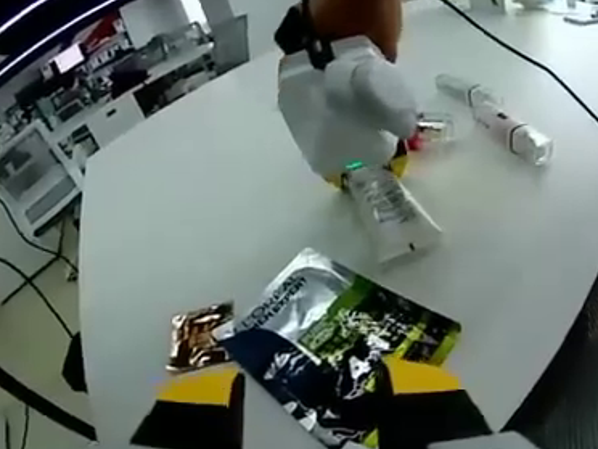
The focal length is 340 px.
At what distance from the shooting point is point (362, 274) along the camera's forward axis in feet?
0.90

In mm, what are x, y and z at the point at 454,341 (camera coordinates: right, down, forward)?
(104, 80, 202)

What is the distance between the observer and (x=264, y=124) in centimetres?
58.7

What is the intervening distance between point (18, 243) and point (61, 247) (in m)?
0.45

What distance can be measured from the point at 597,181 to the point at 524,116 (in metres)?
0.15

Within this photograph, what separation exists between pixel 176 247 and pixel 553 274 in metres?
0.39

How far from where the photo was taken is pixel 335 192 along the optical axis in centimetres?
36.8

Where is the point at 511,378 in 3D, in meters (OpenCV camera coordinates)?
(0.133, 0.100, 0.167)

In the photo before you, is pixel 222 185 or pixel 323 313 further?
pixel 222 185

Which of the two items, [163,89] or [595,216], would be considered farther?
[163,89]

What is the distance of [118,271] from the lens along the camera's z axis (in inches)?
15.75

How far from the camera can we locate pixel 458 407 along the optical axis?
77 mm

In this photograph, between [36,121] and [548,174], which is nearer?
[548,174]

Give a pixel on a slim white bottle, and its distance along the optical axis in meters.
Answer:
[497, 123], 0.324 meters

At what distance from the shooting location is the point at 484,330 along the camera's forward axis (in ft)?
0.65

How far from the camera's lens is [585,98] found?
1.123ft

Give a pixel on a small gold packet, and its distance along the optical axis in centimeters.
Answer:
(200, 335), 27.8 centimeters

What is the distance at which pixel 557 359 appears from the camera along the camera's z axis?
161mm

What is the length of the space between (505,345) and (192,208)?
399 mm

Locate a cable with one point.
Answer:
[547, 65]
